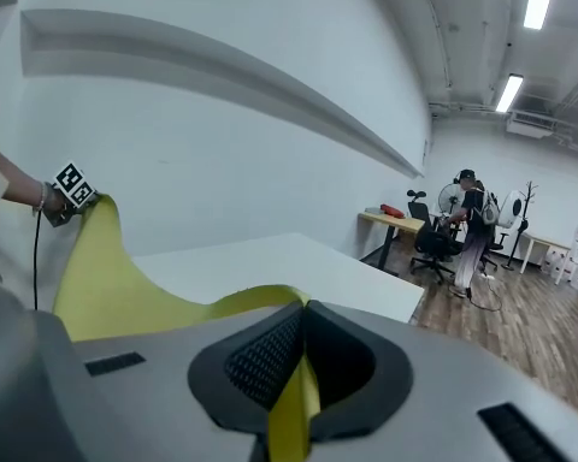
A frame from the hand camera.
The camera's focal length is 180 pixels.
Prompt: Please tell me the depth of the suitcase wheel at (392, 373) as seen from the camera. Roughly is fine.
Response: not in this picture

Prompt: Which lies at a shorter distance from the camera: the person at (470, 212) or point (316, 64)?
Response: point (316, 64)

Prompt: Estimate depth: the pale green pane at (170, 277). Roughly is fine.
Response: pale green pane not found

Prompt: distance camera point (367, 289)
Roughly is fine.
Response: 49 cm

